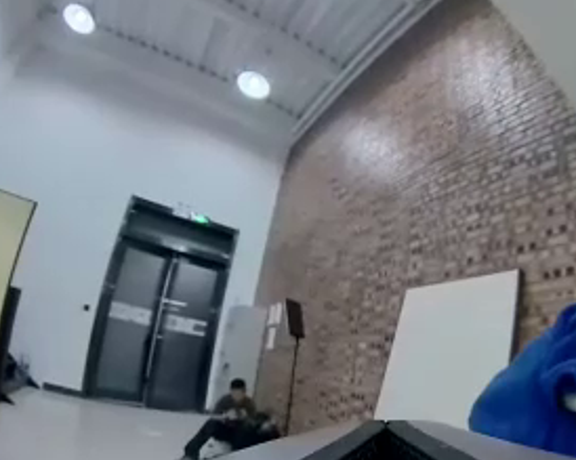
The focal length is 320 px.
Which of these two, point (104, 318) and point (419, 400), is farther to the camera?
point (104, 318)

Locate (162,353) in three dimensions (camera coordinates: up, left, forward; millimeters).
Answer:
(-1892, 2048, 4911)

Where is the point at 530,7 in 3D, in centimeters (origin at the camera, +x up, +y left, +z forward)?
(91.3, -85.6, 87.6)

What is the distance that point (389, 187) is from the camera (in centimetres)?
285.7

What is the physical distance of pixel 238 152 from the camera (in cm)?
623.0

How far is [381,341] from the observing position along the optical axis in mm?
2261

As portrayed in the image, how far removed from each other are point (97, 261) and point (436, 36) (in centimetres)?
550.5

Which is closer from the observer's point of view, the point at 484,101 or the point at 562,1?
the point at 562,1

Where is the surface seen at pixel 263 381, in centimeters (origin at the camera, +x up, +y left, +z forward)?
(-200.6, 39.6, 408.0)

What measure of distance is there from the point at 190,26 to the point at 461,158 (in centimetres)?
527.5

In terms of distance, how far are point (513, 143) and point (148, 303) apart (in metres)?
5.258

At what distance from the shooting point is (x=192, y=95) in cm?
601.8

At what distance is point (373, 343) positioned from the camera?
235.1 centimetres

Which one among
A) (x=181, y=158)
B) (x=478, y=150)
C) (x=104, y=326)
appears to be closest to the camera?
(x=478, y=150)

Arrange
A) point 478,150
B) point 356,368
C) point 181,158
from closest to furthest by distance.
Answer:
1. point 478,150
2. point 356,368
3. point 181,158

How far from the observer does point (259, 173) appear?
628.7cm

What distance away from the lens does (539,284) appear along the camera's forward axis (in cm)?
126.1

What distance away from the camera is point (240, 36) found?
5274 mm

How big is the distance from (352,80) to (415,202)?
3266 millimetres

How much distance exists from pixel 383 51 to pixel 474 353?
4354 millimetres

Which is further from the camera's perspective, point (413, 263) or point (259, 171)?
point (259, 171)

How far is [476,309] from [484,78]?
188.7cm

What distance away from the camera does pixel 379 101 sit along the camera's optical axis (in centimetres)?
371.0
